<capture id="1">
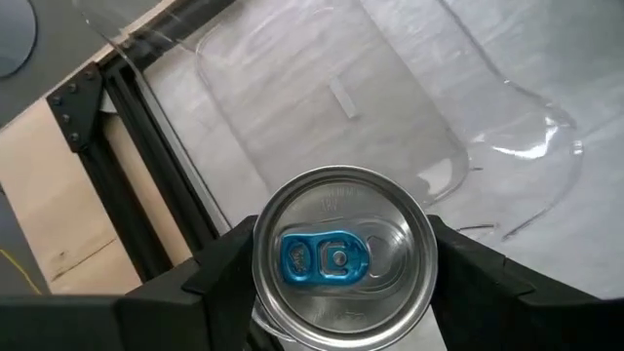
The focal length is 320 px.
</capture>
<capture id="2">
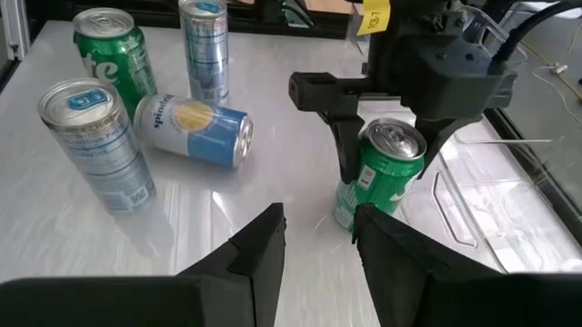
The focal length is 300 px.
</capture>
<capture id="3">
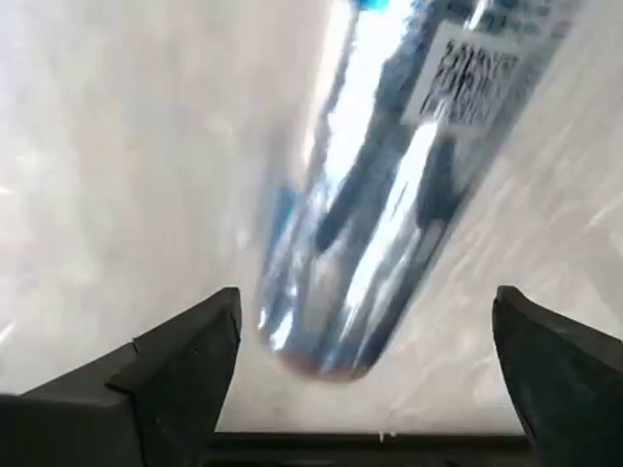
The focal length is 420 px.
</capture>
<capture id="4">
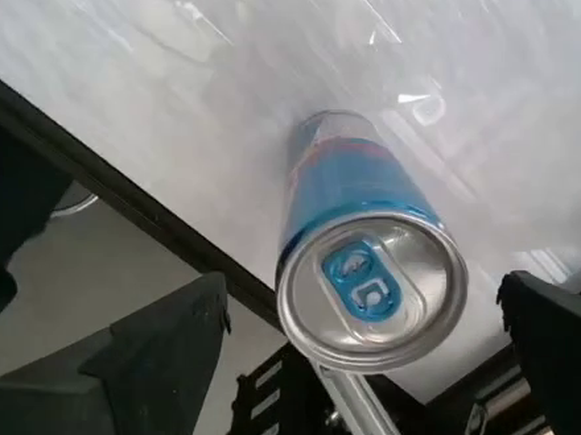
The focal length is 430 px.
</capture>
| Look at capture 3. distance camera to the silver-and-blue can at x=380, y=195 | 16.1cm |
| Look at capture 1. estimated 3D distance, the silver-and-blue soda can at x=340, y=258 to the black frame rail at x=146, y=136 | 24.9cm |
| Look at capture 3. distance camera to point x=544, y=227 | 17.1cm |
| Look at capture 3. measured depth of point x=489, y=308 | 20.6cm |
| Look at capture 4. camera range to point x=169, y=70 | 22.8cm |
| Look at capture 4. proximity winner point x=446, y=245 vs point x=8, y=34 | point x=446, y=245 |
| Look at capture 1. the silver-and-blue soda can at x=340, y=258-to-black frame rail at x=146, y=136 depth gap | 18.6cm |
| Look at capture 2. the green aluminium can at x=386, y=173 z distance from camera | 25.2cm |
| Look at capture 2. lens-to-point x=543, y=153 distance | 49.1cm |
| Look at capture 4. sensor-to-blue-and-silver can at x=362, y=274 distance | 11.8cm |
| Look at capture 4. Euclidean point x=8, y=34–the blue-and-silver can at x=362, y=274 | 21.8cm |
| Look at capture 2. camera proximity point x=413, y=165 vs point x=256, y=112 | point x=413, y=165 |
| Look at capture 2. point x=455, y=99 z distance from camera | 18.6cm |
